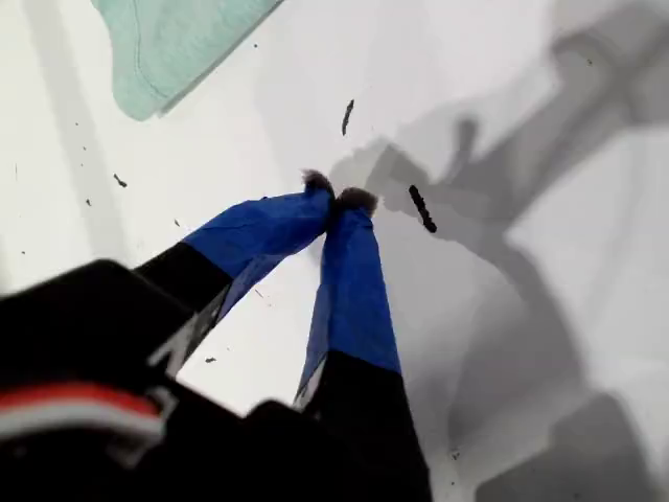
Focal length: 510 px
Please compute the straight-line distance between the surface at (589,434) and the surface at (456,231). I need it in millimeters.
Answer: 74 mm
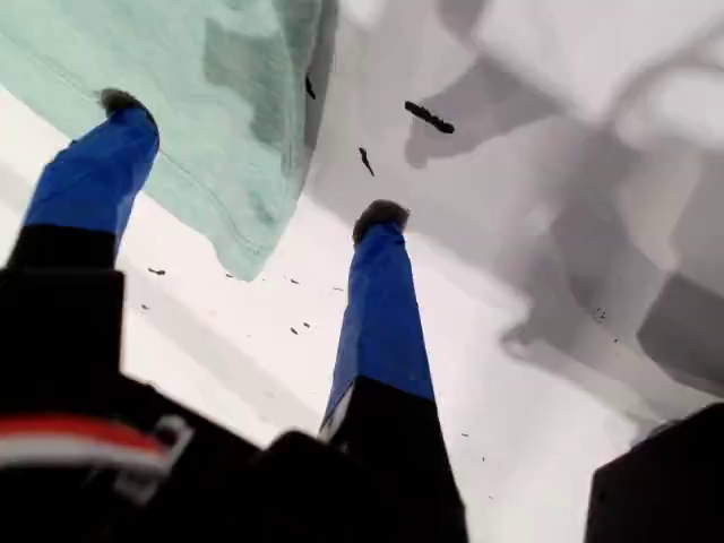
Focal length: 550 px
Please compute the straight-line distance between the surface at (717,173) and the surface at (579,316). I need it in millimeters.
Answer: 58 mm
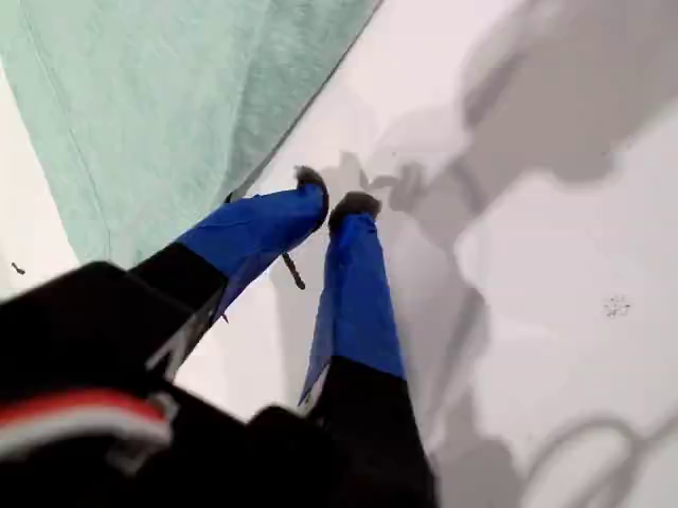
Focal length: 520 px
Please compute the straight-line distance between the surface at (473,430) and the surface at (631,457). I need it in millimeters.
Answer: 52 mm
